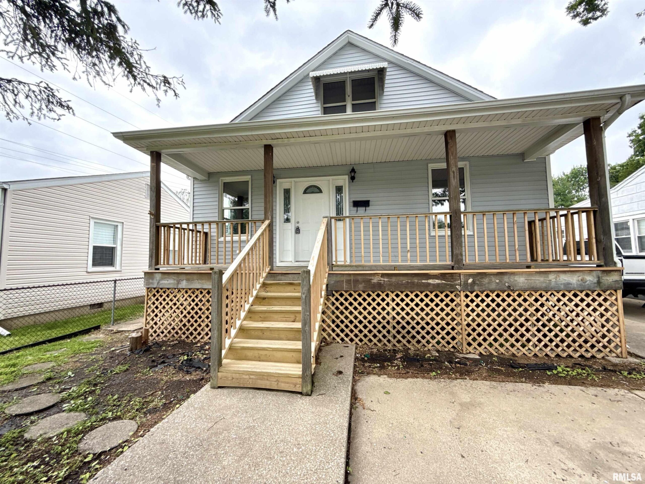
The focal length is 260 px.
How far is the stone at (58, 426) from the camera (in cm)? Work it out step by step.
Edges: (25, 437), (84, 413)
Actual size ≈ 58.3 cm
Size in pixels = √((84 − 25)² + (437 − 413)²) = 64 px
Depth = focal length × actual size / size in pixels = 260 × 58.3 / 64 = 236.8 cm
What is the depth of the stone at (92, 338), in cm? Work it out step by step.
Edges: (82, 339), (103, 336)
Actual size ≈ 41.7 cm
Size in pixels = √((103 − 82)² + (339 − 336)²) = 21 px
Depth = focal length × actual size / size in pixels = 260 × 41.7 / 21 = 516.3 cm
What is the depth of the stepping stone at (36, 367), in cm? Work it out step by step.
Edges: (23, 368), (54, 365)
Actual size ≈ 44.8 cm
Size in pixels = √((54 − 23)² + (368 − 365)²) = 31 px
Depth = focal length × actual size / size in pixels = 260 × 44.8 / 31 = 375.7 cm
